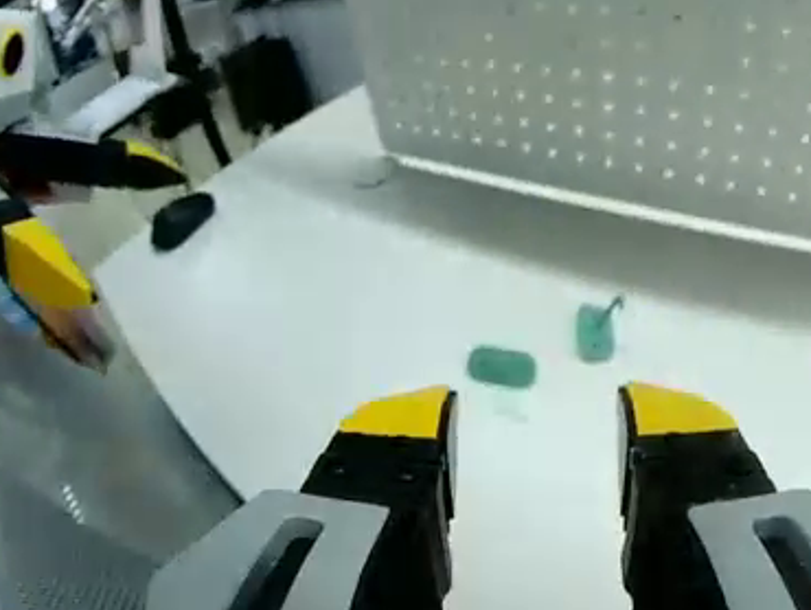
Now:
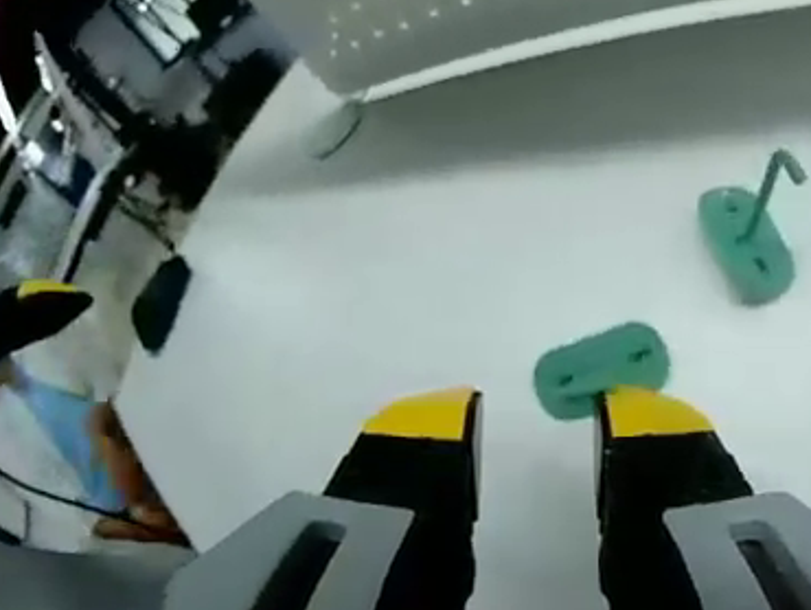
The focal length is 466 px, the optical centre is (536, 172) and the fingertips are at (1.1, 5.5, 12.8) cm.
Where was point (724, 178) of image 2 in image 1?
[598, 301]
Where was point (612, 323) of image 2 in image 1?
[513, 349]
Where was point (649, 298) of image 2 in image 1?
[534, 344]
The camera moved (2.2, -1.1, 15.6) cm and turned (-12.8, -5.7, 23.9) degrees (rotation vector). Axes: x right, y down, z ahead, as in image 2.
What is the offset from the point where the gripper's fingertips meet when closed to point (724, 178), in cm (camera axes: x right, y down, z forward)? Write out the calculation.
Match in image 1: (598, 301)
Lens distortion: too large to triangulate
Depth by eye ≈ 16.8 cm
Right of the camera ≈ 7.2 cm
Down from the camera ≈ 0.2 cm
Offset = (right, down, depth) - fingertips = (7.2, 0.2, 16.8) - (1.1, 5.5, 12.8) = (6.1, -5.3, 4.0) cm
Would the fingertips close on that exact spot? no
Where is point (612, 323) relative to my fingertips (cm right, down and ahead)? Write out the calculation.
Match in image 1: (513, 349)
Lens distortion: too large to triangulate
Depth by eye ≈ 15.4 cm
Right of the camera ≈ 2.6 cm
Down from the camera ≈ 5.2 cm
Offset = (right, down, depth) - fingertips = (2.6, 5.2, 15.4) - (1.1, 5.5, 12.8) = (1.5, -0.3, 2.6) cm
Would the fingertips close on that exact spot? no
